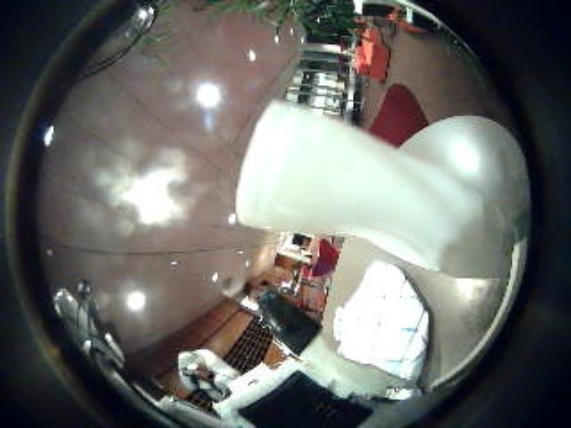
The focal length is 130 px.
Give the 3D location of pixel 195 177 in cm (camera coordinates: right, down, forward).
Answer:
(-164.0, -61.7, 222.9)

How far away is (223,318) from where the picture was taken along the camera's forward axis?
3254 mm

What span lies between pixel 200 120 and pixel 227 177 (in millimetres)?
1437

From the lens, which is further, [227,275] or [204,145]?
[227,275]

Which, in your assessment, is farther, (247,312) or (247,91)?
(247,312)

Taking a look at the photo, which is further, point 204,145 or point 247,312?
point 247,312

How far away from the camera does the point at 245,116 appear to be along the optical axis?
2970mm

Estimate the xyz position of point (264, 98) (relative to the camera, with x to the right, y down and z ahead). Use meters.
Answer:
(-0.560, -3.415, 3.398)

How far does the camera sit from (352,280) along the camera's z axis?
1.520ft

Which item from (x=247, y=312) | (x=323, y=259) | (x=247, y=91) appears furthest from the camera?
(x=247, y=312)

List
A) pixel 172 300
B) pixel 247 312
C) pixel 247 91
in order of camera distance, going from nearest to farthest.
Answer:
pixel 172 300 → pixel 247 91 → pixel 247 312

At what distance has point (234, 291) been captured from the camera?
15.230 ft

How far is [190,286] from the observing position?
2531 mm

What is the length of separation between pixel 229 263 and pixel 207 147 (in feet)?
10.951

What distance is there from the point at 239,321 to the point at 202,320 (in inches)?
46.03

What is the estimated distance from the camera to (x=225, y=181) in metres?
3.058

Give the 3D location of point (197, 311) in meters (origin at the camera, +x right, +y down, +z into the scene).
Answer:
(-2.388, 2.801, 2.785)

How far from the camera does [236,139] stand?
2984 millimetres

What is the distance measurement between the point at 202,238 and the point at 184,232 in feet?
1.760

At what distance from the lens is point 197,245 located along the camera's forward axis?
103.55 inches

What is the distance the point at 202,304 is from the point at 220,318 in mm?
766

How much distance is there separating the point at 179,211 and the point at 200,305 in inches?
111.40

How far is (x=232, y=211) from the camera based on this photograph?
3608 mm
